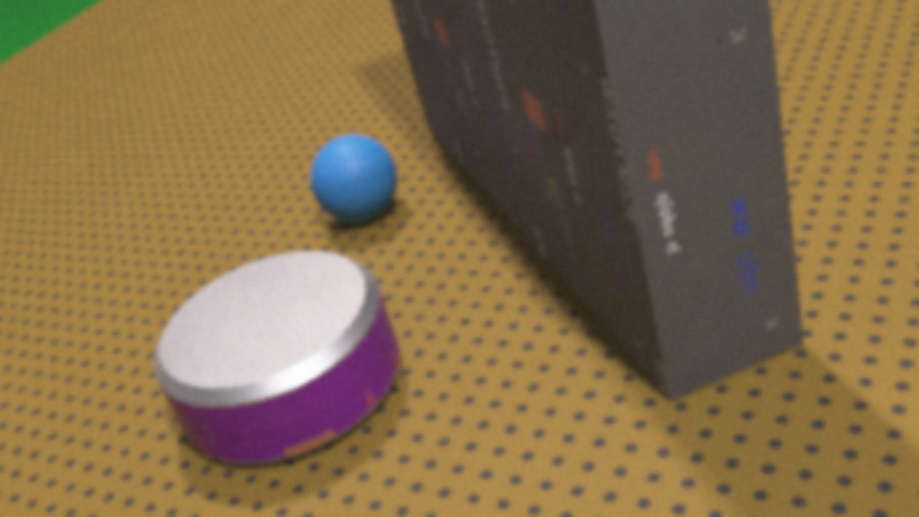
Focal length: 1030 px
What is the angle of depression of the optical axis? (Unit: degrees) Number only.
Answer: 32
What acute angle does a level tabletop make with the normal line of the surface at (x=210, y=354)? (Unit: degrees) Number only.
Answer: 90
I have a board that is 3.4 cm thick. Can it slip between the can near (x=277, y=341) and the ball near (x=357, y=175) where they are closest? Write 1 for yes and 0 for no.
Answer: 1
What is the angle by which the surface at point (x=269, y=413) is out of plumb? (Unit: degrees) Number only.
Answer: 0
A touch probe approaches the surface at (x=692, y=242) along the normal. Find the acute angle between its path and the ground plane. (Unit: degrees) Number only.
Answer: 0
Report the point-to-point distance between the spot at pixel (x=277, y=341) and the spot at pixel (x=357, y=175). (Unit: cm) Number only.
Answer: 12.0
